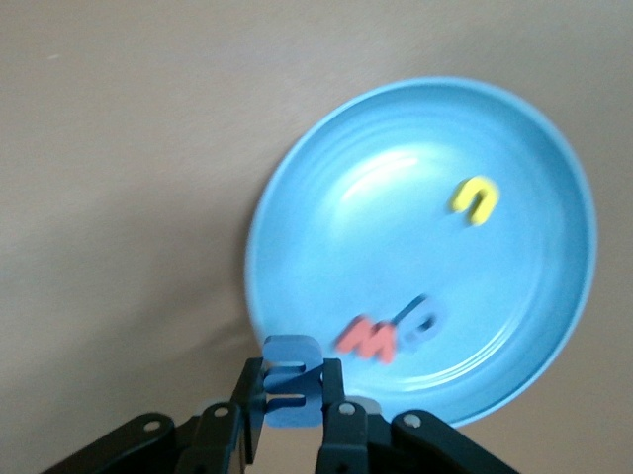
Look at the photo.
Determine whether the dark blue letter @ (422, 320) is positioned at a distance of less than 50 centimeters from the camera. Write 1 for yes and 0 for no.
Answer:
1
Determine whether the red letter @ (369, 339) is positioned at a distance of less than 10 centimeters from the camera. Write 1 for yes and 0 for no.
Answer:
0
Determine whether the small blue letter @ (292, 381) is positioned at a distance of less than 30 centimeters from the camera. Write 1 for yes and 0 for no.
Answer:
1
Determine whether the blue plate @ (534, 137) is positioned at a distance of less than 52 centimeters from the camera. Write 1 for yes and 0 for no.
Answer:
1
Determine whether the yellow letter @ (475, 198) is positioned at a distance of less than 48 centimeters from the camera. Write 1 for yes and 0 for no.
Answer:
1
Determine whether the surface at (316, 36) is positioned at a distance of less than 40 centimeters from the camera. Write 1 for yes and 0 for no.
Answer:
1
